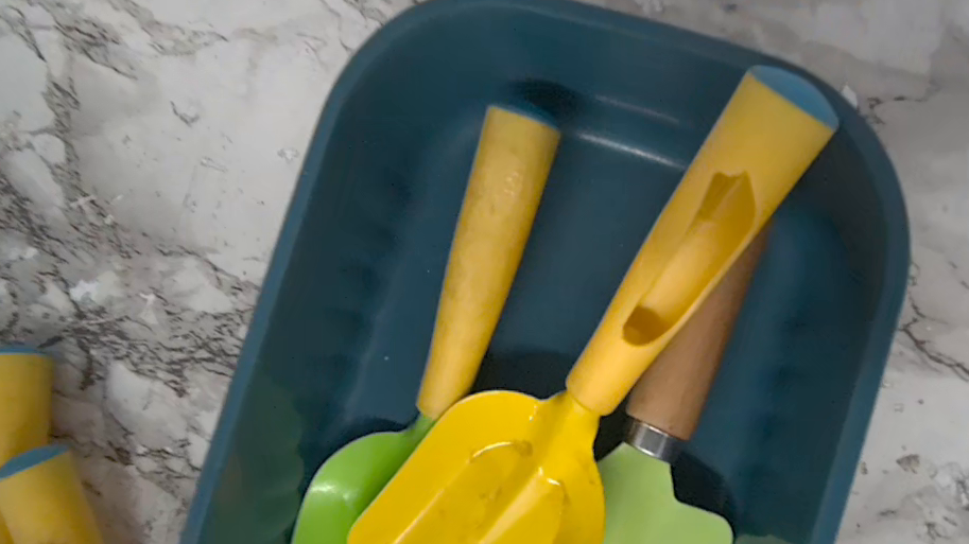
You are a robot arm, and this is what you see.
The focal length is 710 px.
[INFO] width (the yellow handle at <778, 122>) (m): 0.02
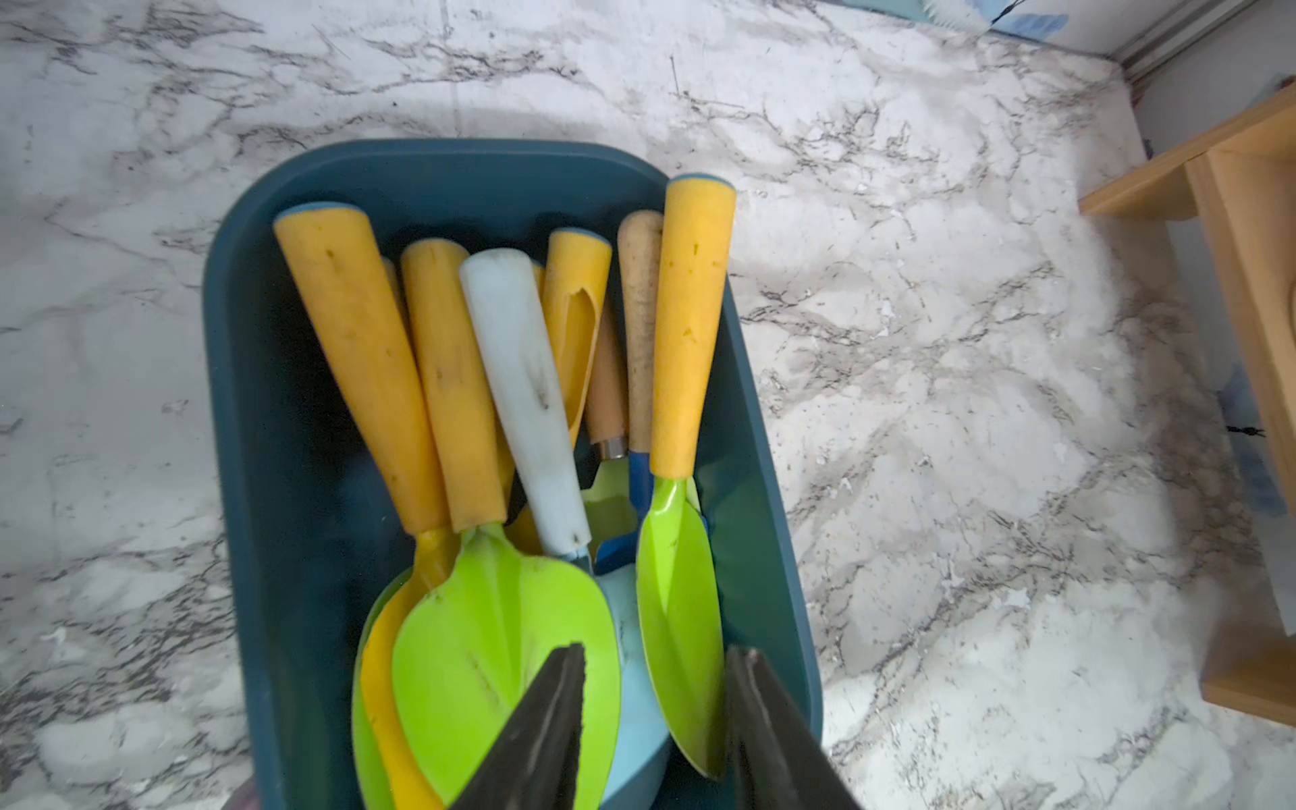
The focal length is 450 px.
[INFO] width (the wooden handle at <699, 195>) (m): 0.02
